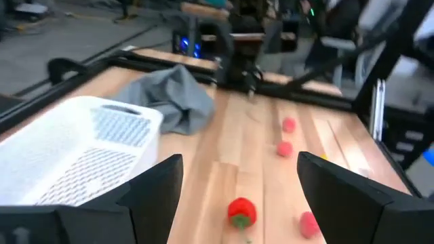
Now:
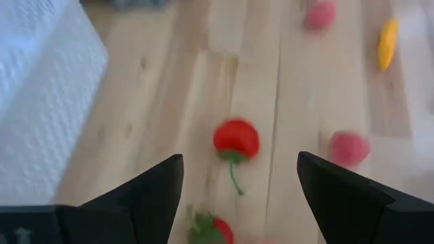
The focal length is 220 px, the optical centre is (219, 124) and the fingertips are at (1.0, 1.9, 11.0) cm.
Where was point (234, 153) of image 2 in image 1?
[242, 218]
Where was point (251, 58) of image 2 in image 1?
[246, 168]
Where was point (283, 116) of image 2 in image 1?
[269, 204]
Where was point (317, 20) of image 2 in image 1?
[284, 150]
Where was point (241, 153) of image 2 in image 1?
[246, 218]
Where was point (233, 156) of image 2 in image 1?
[242, 220]
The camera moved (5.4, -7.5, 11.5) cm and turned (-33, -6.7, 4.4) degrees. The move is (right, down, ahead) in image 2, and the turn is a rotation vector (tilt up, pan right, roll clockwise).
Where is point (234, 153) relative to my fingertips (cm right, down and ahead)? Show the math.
Match in image 1: (242, 218)
Lens distortion: small
With the camera's turn undone = (242, 218) rotated by (33, 6.7, -4.4) degrees = (269, 83)
Parallax in y = 83 − 153 = -70 px
Pixels from centre = 83 − 124 = -41 px
Depth = (focal length × move down − pixels from centre × move ahead) ÷ parallax = (220 × (-7.5) − (-41) × 11.5) ÷ (-70) = (-1650 − (-471.5)) ÷ (-70) = -1178.5 ÷ (-70) = 16.8 cm
Right of the camera = (x − centre x) × depth ÷ focal length = (234 − 219) × 16.8 ÷ 220 = 1.1 cm
Down from the camera = (y − centre y) × depth ÷ focal length = (153 − 124) × 16.8 ÷ 220 = 2.2 cm
Offset = (right, down, depth) − fingertips = (1.1, 2.2, 16.8) − (1.0, 1.9, 11.0) = (0.1, 0.3, 5.8) cm
Between the fingers? no
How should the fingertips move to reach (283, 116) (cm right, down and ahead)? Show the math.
Match in image 1: (269, 204)
Lens distortion: small
With the camera's turn undone = (269, 204) rotated by (33, 6.7, -4.4) degrees = (297, 68)
Parallax in y = 68 − 116 = -48 px
Pixels from centre = 68 − 124 = -56 px
Depth = (focal length × move down − pixels from centre × move ahead) ÷ parallax = (220 × (-7.5) − (-56) × 11.5) ÷ (-48) = (-1650 − (-644)) ÷ (-48) = -1006 ÷ (-48) = 21.0 cm
Right of the camera = (x − centre x) × depth ÷ focal length = (283 − 219) × 21.0 ÷ 220 = 6.1 cm
Down from the camera = (y − centre y) × depth ÷ focal length = (116 − 124) × 21.0 ÷ 220 = -0.8 cm
Offset = (right, down, depth) − fingertips = (6.1, -0.8, 21.0) − (1.0, 1.9, 11.0) = (5.1, -2.7, 10.0) cm
Between the fingers? no
